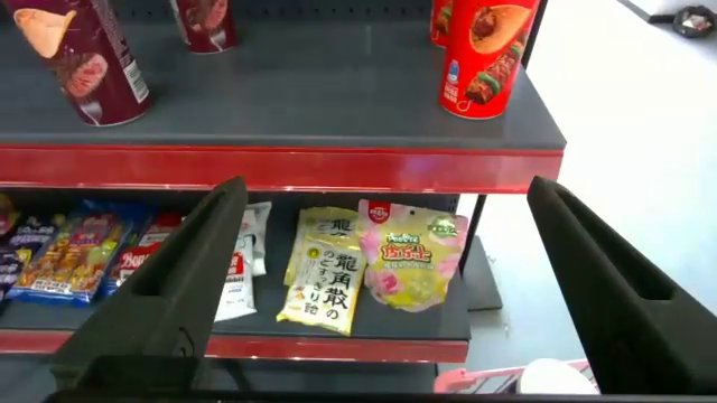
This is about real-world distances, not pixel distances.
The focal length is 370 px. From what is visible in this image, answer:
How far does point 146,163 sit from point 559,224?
33.2 cm

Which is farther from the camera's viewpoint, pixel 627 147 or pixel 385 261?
pixel 627 147

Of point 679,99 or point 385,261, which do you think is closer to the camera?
point 385,261

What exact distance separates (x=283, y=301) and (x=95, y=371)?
635mm

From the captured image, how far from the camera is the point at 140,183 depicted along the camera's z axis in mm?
333

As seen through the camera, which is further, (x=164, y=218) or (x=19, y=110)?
(x=164, y=218)

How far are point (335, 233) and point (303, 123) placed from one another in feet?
1.411

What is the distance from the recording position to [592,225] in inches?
4.07

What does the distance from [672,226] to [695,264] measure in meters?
0.187

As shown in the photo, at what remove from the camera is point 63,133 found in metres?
0.333

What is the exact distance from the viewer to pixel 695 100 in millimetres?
2176

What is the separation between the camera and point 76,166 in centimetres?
33.6

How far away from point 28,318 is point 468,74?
2.734 ft

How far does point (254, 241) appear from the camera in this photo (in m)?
0.729

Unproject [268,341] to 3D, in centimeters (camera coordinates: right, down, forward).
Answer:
(-15.9, 24.0, 64.1)

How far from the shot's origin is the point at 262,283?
2.293 ft

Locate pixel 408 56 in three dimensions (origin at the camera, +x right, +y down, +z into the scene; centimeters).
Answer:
(5.7, -17.6, 44.5)

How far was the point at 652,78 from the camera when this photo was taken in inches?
90.92

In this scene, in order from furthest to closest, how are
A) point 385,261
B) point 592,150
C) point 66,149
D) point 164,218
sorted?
1. point 592,150
2. point 164,218
3. point 385,261
4. point 66,149

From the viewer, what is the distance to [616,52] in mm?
2488

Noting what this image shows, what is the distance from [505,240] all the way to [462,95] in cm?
122.7

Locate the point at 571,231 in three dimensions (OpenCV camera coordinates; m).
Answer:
(0.059, 0.008, 0.105)

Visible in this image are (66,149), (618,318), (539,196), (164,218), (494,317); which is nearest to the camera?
(618,318)
